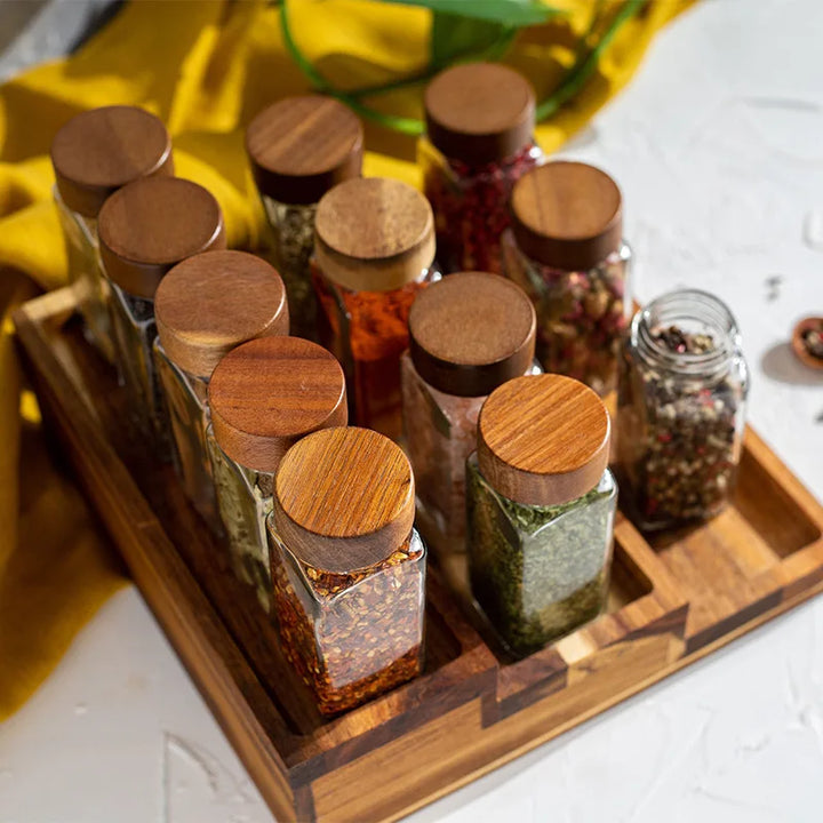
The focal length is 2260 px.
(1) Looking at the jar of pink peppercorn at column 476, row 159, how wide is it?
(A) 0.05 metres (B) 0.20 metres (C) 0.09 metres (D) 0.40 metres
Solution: A
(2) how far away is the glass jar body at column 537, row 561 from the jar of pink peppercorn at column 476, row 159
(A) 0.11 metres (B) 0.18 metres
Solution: B
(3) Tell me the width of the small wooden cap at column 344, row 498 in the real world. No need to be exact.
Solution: 0.05 metres
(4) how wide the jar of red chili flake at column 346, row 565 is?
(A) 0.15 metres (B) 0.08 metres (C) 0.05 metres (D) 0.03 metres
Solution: C
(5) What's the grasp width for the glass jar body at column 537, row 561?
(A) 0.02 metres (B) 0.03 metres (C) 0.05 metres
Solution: C
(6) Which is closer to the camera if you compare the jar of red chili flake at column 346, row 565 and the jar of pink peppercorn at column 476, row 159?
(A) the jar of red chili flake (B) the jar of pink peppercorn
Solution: A
